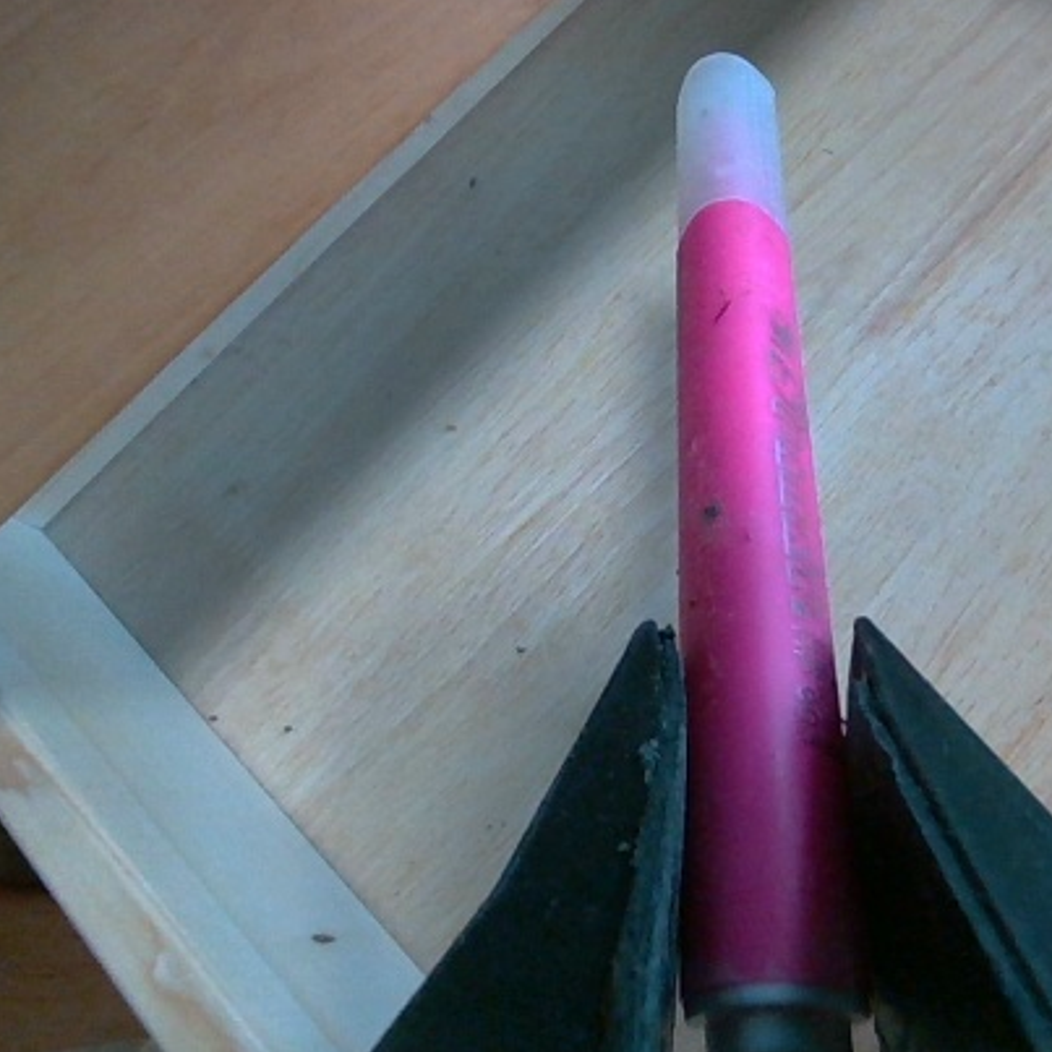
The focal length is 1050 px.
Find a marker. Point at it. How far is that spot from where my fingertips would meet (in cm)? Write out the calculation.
Where the fingertips would meet: pixel (750, 656), depth ≈ 10.2 cm
Marker: pixel (768, 954), depth ≈ 7.8 cm
Forward = object depth - fingertip depth = 7.8 - 10.2 = -2.4 cm
Right of the fingertips ≈ -0.1 cm
Down from the fingertips ≈ 1.8 cm
Distance = √(forward² + right² + down²) = √((-2.4)² + (-0.1)² + 1.8²) = 3.0 cm
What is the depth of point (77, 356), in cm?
12.2
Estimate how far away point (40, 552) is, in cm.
23.3
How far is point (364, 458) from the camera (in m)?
0.25
